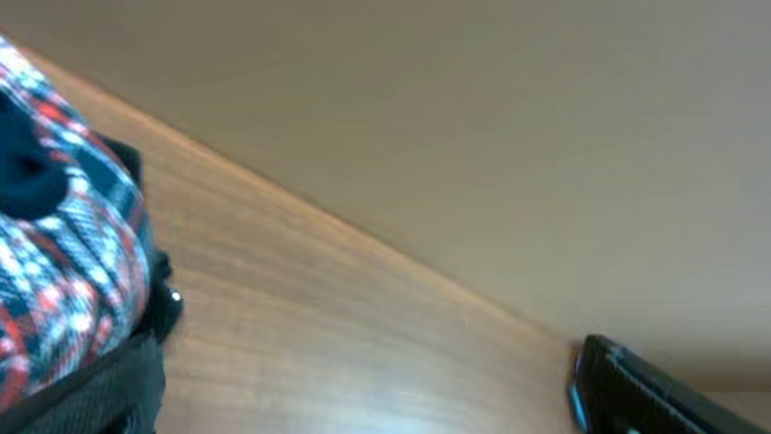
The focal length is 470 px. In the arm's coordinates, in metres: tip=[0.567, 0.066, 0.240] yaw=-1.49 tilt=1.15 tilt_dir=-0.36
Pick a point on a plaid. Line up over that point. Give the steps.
Plaid: at (55, 269)
Going straight down, the gripper lands at: (51, 414)
Gap right in the image ≈ -0.038 m
Gap up in the image ≈ 0.045 m
Image right, in the arm's axes = (cos(yaw), sin(yaw)) = (cos(-1.49), sin(-1.49)) = (0.081, -0.997)
Image up, in the arm's axes = (-sin(yaw), cos(yaw)) = (0.997, 0.081)
Move = gap right × image right + gap up × image up = -0.038 × (0.081, -0.997) + 0.045 × (0.997, 0.081) = (0.042, 0.042) m
Goal = tip + move = (0.567, 0.066) + (0.042, 0.042) = (0.609, 0.108) m
Distance to move = √(0.042² + 0.042²) = 0.059 m
Lined up already (within 0.02 m)? 0.059 ≥ 0.02, so no
